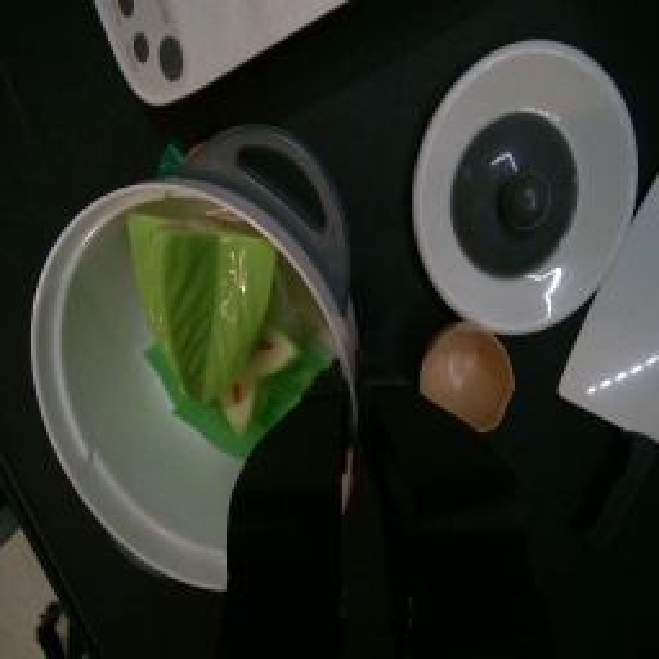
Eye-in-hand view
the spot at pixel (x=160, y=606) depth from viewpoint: 28.1 cm.
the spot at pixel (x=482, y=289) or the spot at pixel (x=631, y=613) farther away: The spot at pixel (x=631, y=613).
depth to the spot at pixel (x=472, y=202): 20.1 cm.
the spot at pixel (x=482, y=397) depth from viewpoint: 22.0 cm.
